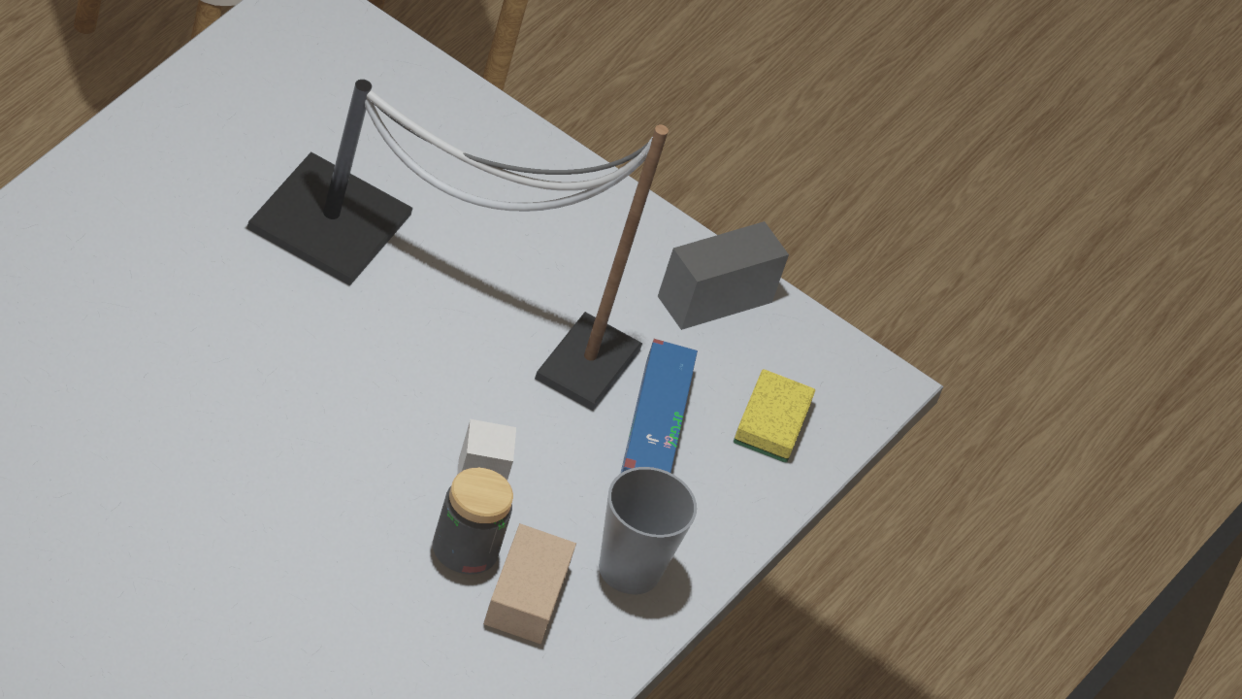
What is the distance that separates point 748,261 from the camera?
518.9 cm

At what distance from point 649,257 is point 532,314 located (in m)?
0.163

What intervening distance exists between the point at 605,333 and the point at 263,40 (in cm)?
52.2

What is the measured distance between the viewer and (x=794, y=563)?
594.7 cm

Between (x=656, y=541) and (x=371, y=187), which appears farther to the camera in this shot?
(x=371, y=187)

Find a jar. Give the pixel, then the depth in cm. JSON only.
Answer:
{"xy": [473, 520], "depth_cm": 486.5}

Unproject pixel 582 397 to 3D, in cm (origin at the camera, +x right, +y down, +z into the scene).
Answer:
(-3.9, 4.9, 509.9)

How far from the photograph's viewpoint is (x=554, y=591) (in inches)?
192.33

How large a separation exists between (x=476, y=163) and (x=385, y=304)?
200mm

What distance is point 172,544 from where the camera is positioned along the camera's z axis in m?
4.873

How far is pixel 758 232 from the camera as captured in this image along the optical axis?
17.127ft

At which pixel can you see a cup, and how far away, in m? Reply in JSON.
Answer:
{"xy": [643, 527], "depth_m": 4.975}

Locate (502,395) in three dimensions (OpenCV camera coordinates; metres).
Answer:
(-0.121, 0.047, 5.094)

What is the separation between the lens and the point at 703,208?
20.700 ft

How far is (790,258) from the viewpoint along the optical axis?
247.35 inches

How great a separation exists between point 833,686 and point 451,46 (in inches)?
42.26

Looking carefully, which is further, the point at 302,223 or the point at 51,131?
the point at 51,131

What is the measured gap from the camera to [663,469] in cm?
502.4
